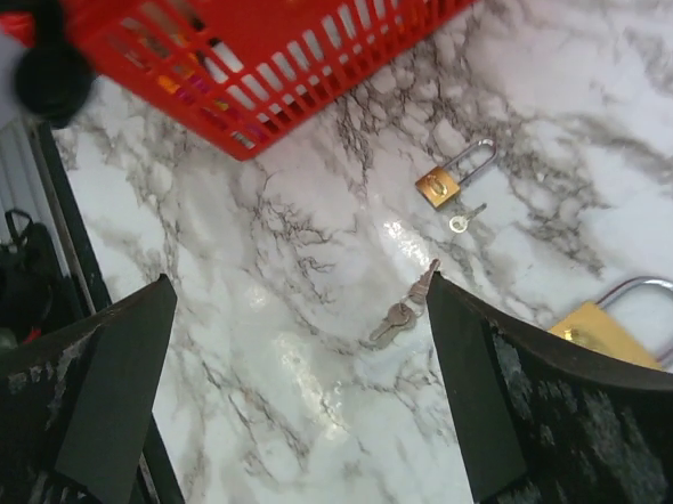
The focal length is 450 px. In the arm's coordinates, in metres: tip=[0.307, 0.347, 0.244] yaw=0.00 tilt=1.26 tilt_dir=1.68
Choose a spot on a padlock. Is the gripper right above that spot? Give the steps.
Padlock: pixel (437, 185)
Going straight down, the gripper lands at: (404, 358)
Offset right in the picture: about 0.042 m
Offset up in the picture: about 0.137 m
Picture right, in the arm's axes = (cos(yaw), sin(yaw)) = (cos(0.00), sin(0.00)) = (1.000, 0.000)
Picture up, in the arm's axes = (-sin(yaw), cos(yaw)) = (0.000, 1.000)
Move = offset right * picture right + offset up * picture up = 0.042 * (1.000, 0.000) + 0.137 * (0.000, 1.000) = (0.042, 0.137) m
New position = tip + move = (0.307, 0.347) + (0.042, 0.137) = (0.349, 0.484) m
Distance to move = sqrt(0.042^2 + 0.137^2) = 0.143 m
Lined up (within 0.02 m)? 0.143 >= 0.02, so no
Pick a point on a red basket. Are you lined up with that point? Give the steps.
Red basket: pixel (237, 45)
Going straight down, the gripper lands at: (404, 358)
Offset right in the picture: about -0.080 m
Offset up in the picture: about 0.207 m
Picture right, in the arm's axes = (cos(yaw), sin(yaw)) = (cos(0.00), sin(0.00)) = (1.000, 0.000)
Picture up, in the arm's axes = (-sin(yaw), cos(yaw)) = (0.000, 1.000)
Move = offset right * picture right + offset up * picture up = -0.080 * (1.000, 0.000) + 0.207 * (0.000, 1.000) = (-0.080, 0.207) m
New position = tip + move = (0.307, 0.347) + (-0.080, 0.207) = (0.227, 0.554) m
Distance to move = sqrt((-0.080)^2 + 0.207^2) = 0.222 m
Lined up (within 0.02 m)? 0.222 >= 0.02, so no
